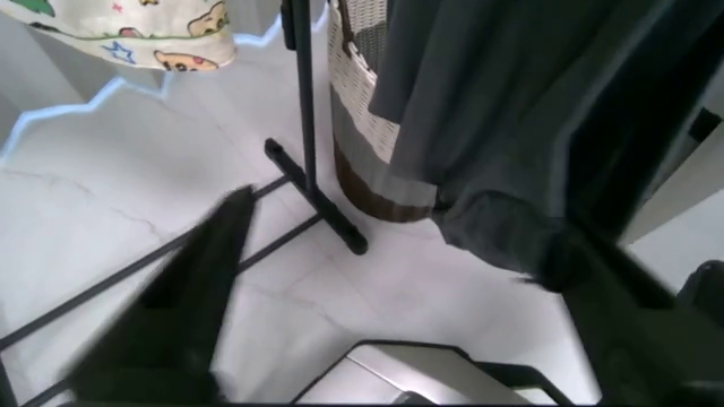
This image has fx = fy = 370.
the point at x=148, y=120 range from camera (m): 1.01
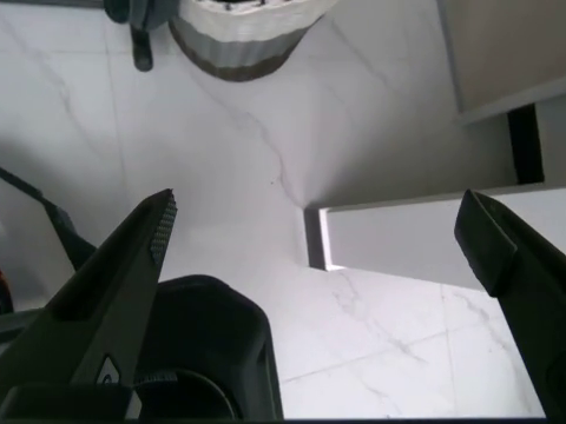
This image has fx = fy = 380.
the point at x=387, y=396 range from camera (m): 1.02
